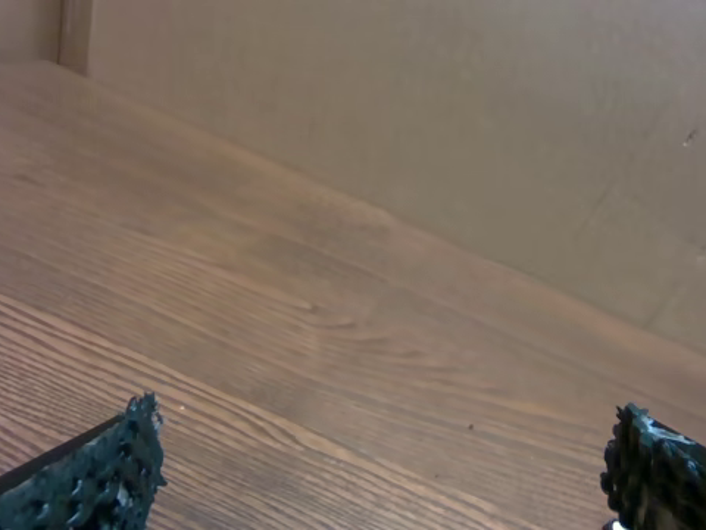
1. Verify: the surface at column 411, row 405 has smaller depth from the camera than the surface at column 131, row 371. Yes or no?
No
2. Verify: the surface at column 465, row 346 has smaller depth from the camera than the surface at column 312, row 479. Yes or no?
No
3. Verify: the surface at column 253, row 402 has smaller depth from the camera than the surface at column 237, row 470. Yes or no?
No
